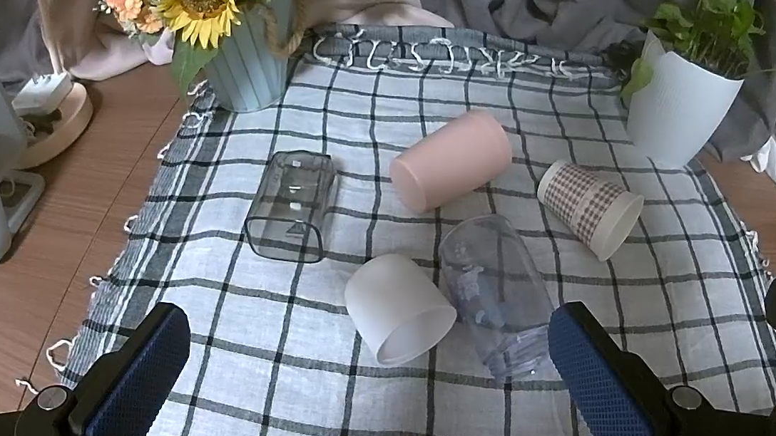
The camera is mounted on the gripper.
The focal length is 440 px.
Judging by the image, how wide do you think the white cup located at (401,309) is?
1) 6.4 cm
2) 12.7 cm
1)

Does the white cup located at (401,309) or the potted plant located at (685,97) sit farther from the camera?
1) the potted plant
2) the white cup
1)

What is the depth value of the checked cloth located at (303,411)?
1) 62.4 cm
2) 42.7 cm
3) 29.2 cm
3)

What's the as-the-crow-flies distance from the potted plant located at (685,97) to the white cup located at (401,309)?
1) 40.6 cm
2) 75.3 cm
1)

